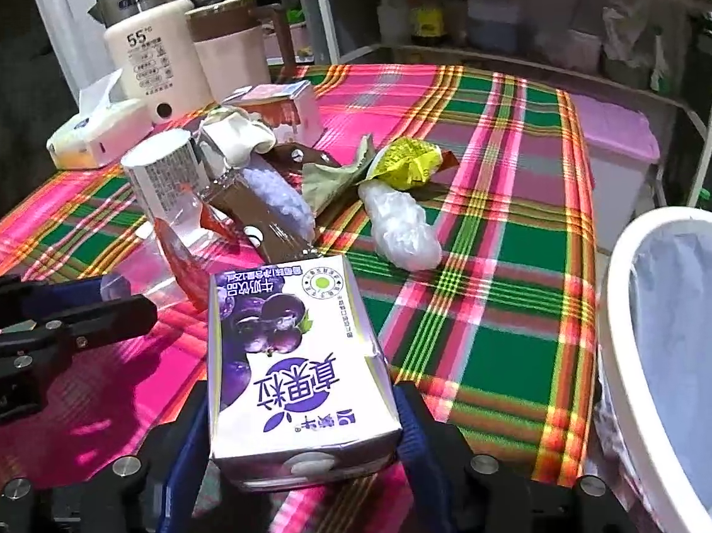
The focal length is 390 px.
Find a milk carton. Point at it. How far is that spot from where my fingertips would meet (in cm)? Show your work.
Where the fingertips would meet: at (303, 401), depth ≈ 12.9 cm
Milk carton: at (302, 403), depth ≈ 10.0 cm
Forward = object depth - fingertip depth = 10.0 - 12.9 = -2.9 cm
Right of the fingertips ≈ -0.1 cm
Down from the fingertips ≈ -0.8 cm
Straight-line distance = √(forward² + right² + down²) = √((-2.9)² + (-0.1)² + (-0.8)²) = 3.0 cm
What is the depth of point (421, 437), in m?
0.087
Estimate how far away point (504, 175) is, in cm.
22.2
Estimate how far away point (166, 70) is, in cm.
40.9
